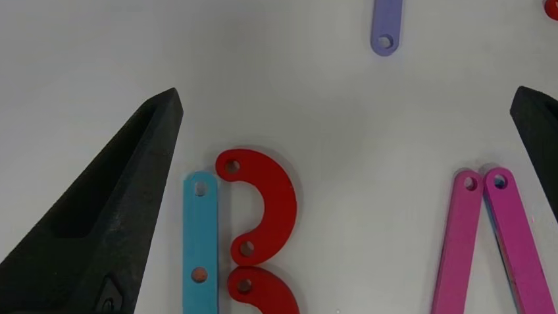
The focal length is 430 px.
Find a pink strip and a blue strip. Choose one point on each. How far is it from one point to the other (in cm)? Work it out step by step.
Pink strip: pixel (533, 299), depth ≈ 26.2 cm
Blue strip: pixel (199, 183), depth ≈ 25.9 cm
Difference in the image plane ≈ 21.9 cm
Depth difference = 26.2 - 25.9 = 0.3 cm
Total distance = √(difference in the image plane² + depth difference²) = √(21.9² + 0.3²) = 21.9 cm
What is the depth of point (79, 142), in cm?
26.5
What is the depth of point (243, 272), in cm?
25.3
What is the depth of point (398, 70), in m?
0.287
